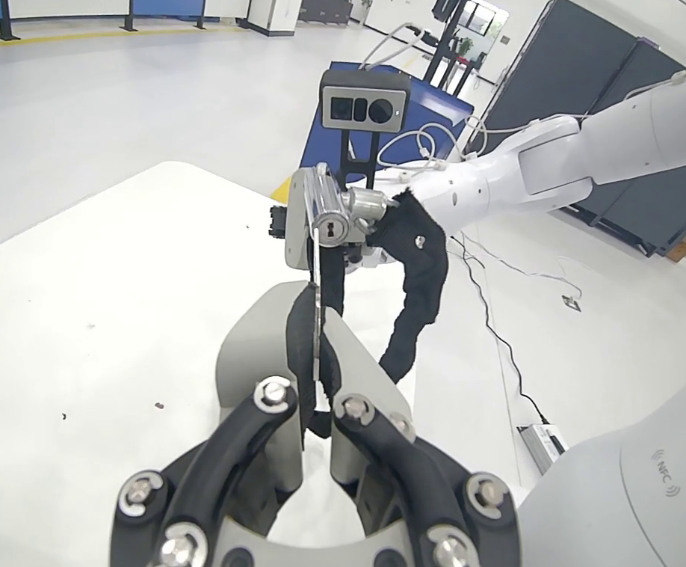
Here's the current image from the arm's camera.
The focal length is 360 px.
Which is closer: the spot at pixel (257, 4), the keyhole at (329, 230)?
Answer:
the keyhole at (329, 230)
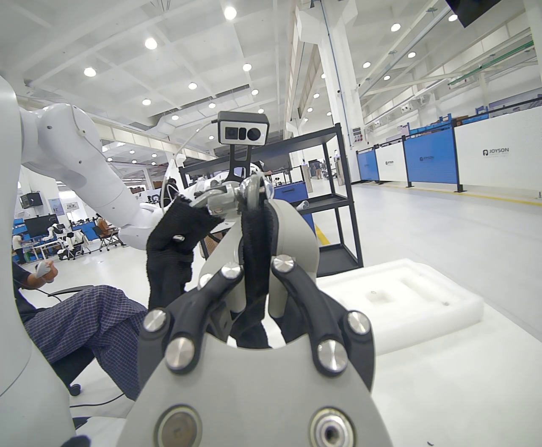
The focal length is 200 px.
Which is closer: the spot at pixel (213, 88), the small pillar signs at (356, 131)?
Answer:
the small pillar signs at (356, 131)
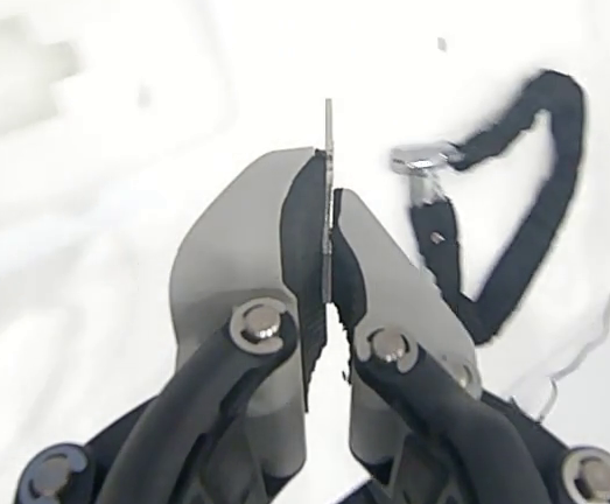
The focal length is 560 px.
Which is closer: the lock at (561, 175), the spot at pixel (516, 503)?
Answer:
the spot at pixel (516, 503)
